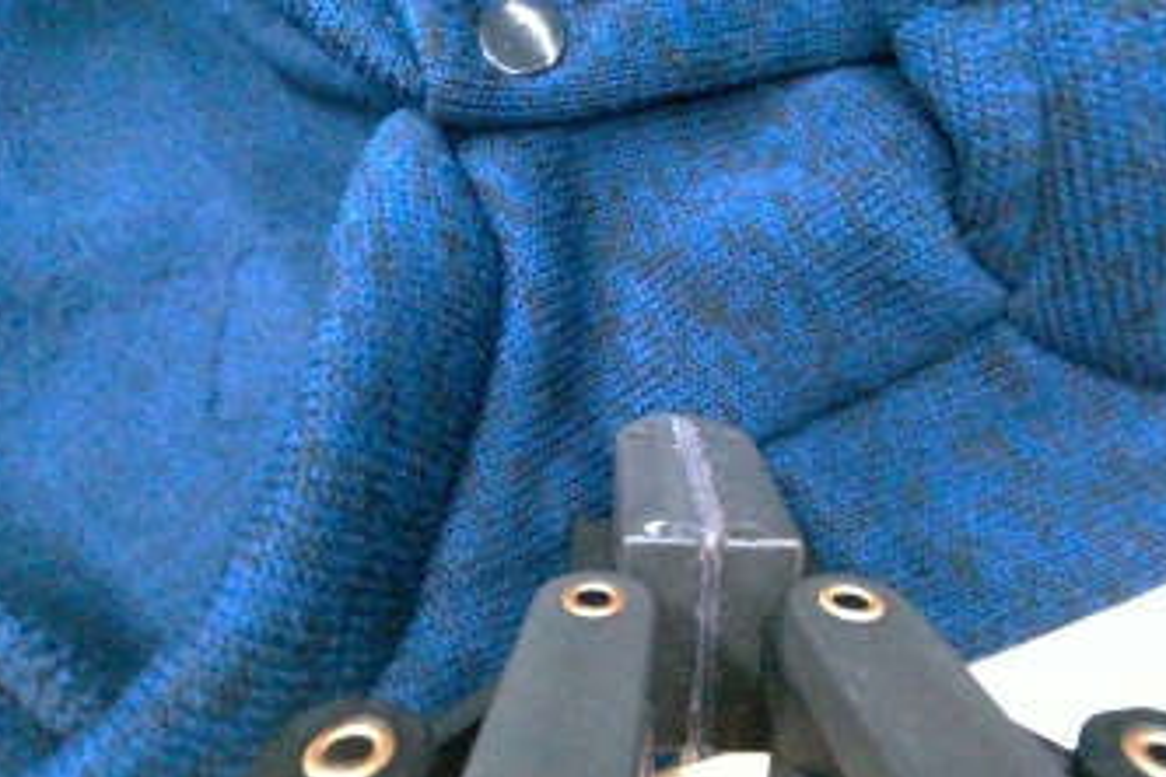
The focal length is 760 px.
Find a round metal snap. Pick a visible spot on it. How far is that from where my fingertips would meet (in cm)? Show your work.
Where the fingertips would meet: at (661, 463), depth ~ 11.2 cm
Round metal snap: at (526, 36), depth ~ 14.4 cm
Ahead = object depth - fingertip depth = 14.4 - 11.2 = 3.2 cm
Right of the fingertips ~ -2.3 cm
Down from the fingertips ~ -7.9 cm
Straight-line distance = sqrt(ahead**2 + right**2 + down**2) = sqrt(3.2**2 + (-2.3)**2 + (-7.9)**2) = 8.8 cm
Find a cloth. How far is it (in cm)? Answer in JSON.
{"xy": [295, 271], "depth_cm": 14.8}
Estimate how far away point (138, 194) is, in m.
0.161
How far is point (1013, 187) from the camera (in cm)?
13.1
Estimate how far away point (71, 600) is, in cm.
12.8
